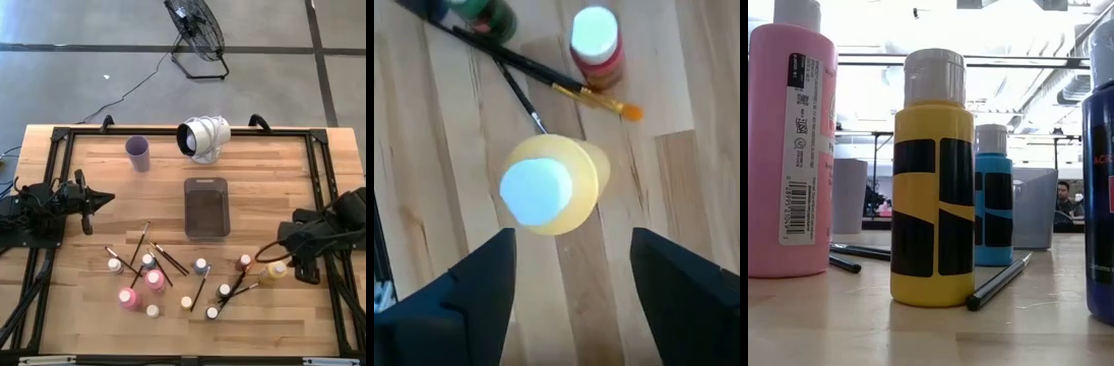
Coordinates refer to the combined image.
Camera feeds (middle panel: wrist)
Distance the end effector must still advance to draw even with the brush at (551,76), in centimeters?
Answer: 20.5 cm from the fingertips.
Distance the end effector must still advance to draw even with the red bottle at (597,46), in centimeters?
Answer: 10.5 cm from the fingertips.
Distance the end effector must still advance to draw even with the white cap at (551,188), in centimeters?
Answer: 2.8 cm from the fingertips.
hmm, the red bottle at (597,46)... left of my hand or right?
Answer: Pretty sure it's right.
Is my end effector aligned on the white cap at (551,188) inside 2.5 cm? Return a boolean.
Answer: True
